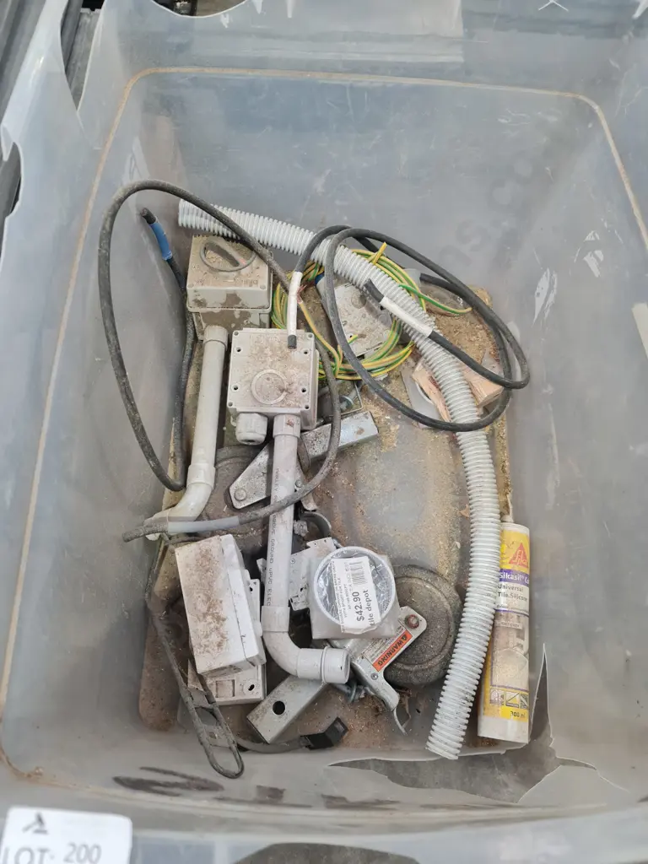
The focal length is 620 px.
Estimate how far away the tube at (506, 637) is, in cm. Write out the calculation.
Edges: (505, 522), (502, 741)
Real size ≈ 23.8 cm
Apparent size = √((505 − 502)² + (741 − 522)²) = 219 px
Distance = focal length × real size / apparent size = 620 × 23.8 / 219 = 67.4 cm
